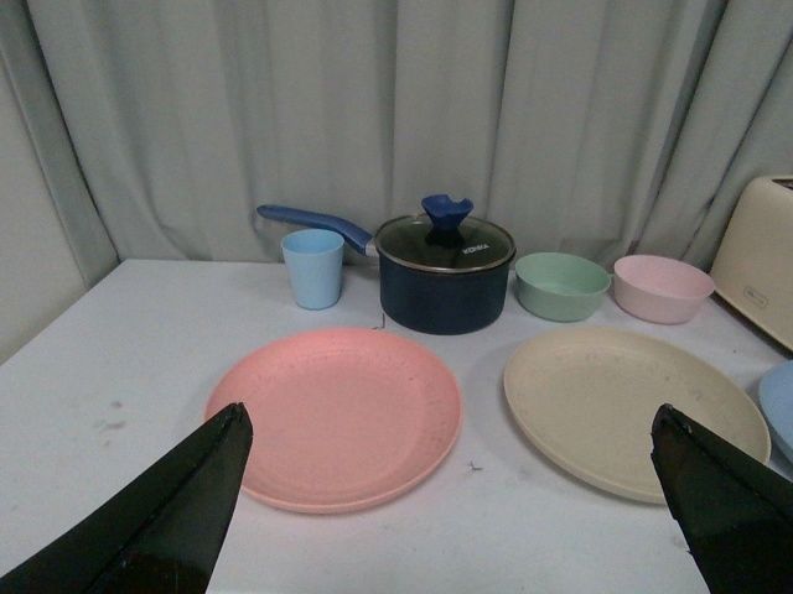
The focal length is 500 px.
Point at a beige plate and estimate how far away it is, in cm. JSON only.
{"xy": [587, 386], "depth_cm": 49.7}
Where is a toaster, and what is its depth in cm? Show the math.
Pixel: (752, 265)
Opposite edges: (751, 181), (751, 321)
Size in the image = 321 - 181 = 140 px
Physical size: about 17.5 cm
Depth = focal length * physical size / size in the image = 500 * 17.5 / 140 = 62.5 cm
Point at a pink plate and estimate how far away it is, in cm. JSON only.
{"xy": [353, 407], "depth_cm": 46.7}
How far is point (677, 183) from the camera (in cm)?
63.6
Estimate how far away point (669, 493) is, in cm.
9.4
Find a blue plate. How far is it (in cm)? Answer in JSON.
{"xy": [777, 383], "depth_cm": 49.7}
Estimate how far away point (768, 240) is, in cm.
57.7
